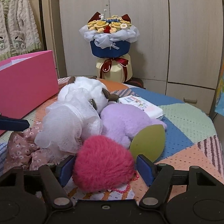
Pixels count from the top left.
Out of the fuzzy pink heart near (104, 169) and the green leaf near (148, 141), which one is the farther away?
the green leaf
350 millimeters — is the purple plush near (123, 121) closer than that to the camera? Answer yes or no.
yes
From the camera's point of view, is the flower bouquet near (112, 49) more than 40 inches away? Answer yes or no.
no
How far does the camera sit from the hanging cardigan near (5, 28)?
74.0 centimeters
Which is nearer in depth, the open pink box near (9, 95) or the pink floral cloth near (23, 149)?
the pink floral cloth
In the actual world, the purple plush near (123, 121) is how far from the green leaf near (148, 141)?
4.8 centimeters
